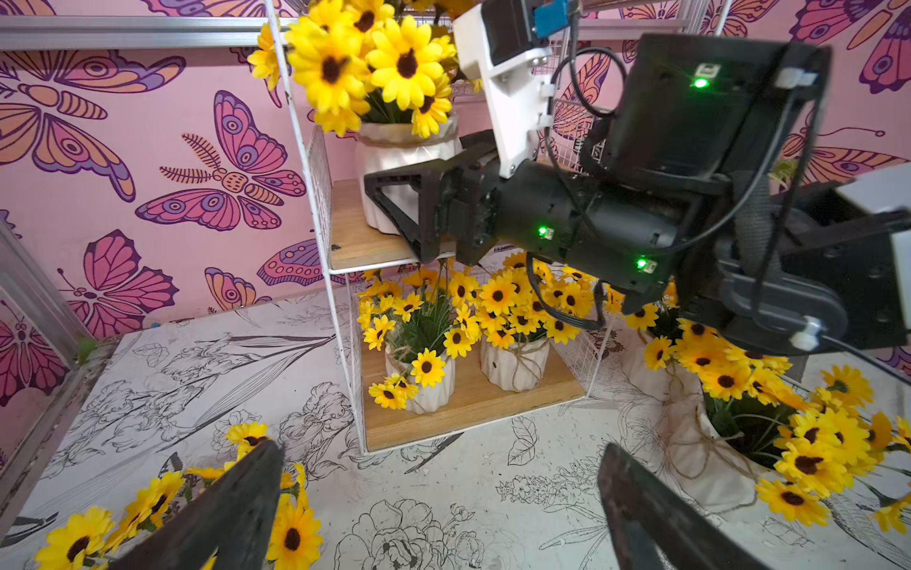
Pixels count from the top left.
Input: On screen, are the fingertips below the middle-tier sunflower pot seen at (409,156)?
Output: Yep.
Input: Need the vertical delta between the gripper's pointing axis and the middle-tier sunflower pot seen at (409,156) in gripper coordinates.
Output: Shift 5.6cm up to line up.
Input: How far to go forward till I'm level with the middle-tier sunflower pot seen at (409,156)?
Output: About 19.7cm.
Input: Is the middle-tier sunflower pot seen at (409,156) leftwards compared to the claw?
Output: Yep
